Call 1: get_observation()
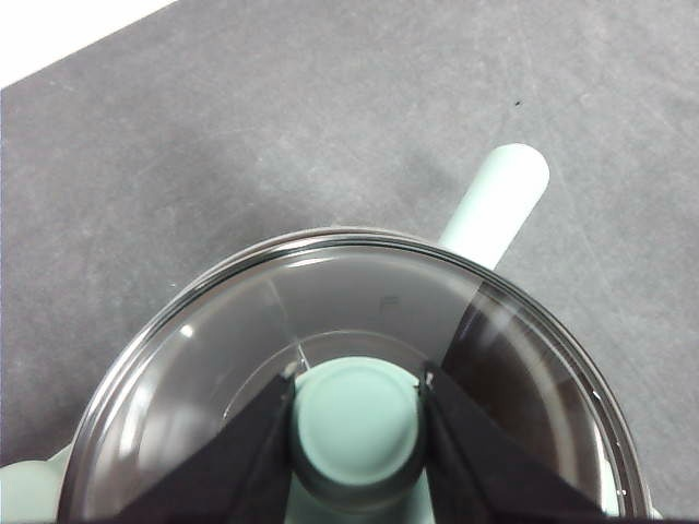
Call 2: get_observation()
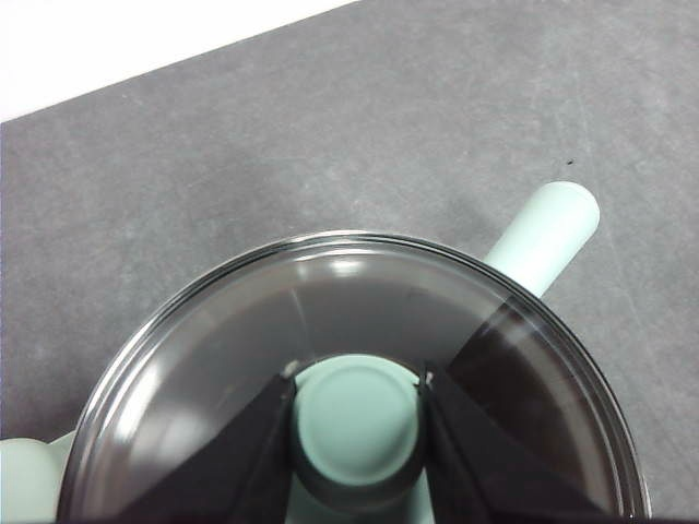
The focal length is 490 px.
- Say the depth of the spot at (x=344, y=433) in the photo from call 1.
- 10.6 cm
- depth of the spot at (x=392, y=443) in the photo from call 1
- 10.5 cm
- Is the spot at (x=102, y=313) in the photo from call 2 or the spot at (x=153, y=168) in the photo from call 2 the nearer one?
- The spot at (x=102, y=313) in the photo from call 2
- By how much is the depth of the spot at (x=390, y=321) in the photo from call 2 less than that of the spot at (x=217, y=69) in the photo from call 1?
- 23.9 cm
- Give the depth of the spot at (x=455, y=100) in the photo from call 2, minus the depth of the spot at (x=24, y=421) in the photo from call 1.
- 14.6 cm
